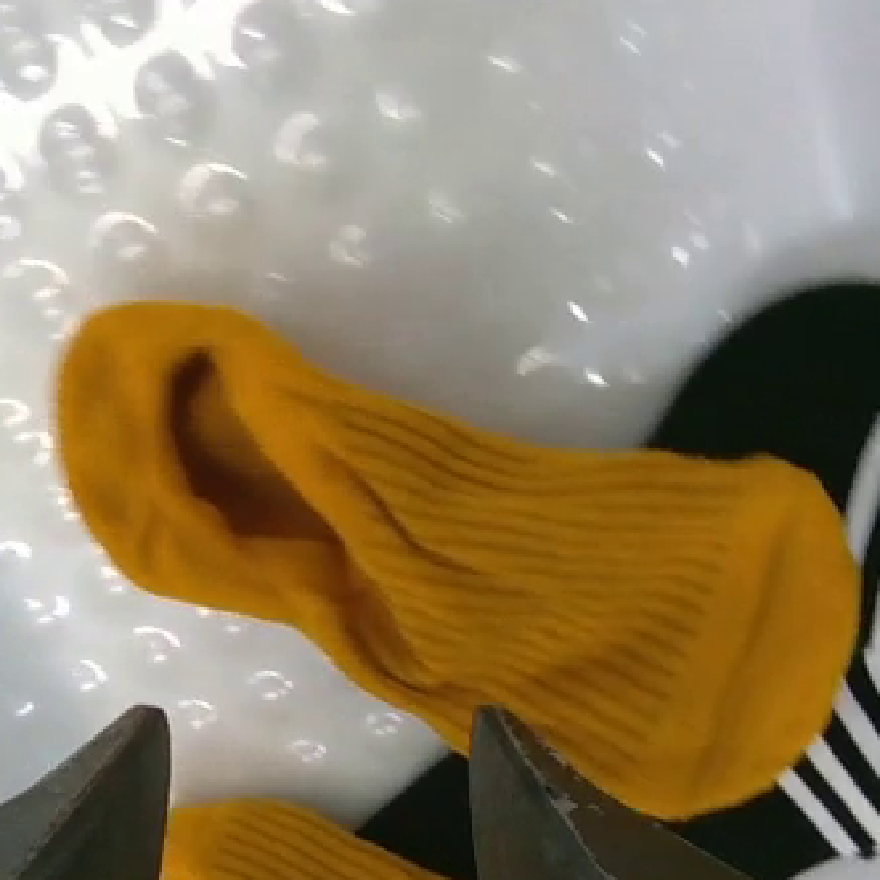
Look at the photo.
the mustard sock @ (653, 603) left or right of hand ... right
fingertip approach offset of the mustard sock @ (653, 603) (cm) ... 3
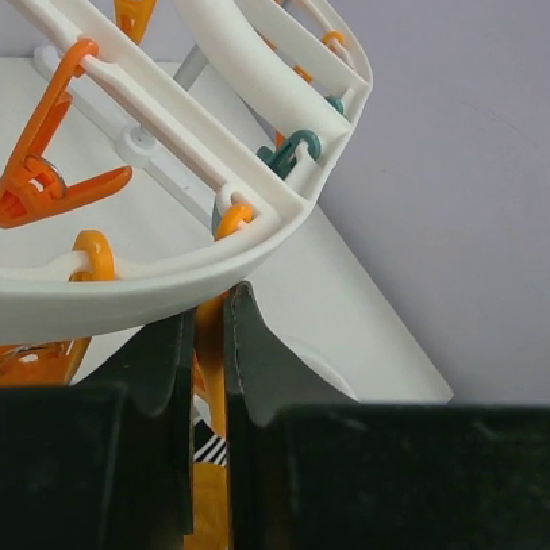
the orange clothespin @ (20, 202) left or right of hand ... left
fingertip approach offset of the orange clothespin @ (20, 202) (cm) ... 4
